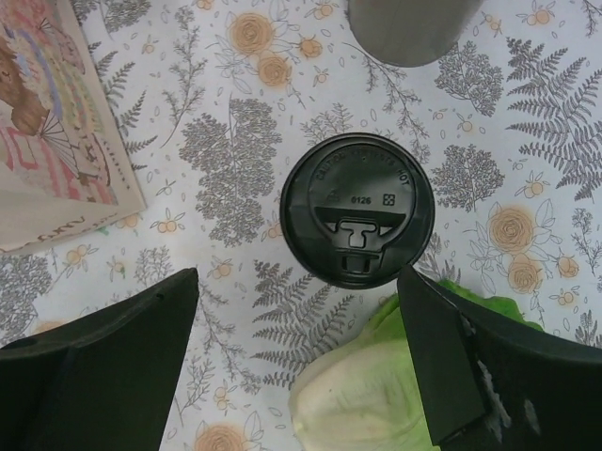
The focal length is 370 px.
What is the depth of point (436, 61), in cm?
32.8
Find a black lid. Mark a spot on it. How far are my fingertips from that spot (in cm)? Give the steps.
Where the fingertips would meet: at (297, 277), depth: about 14.9 cm
Black lid: at (358, 202), depth: about 20.5 cm
Forward = object depth - fingertip depth = 20.5 - 14.9 = 5.6 cm
Right of the fingertips: about 3.3 cm
Down from the fingertips: about -3.4 cm
Straight-line distance = sqrt(forward^2 + right^2 + down^2) = sqrt(5.6^2 + 3.3^2 + (-3.4)^2) = 7.3 cm
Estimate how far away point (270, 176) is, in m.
0.324
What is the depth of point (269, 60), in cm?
33.0
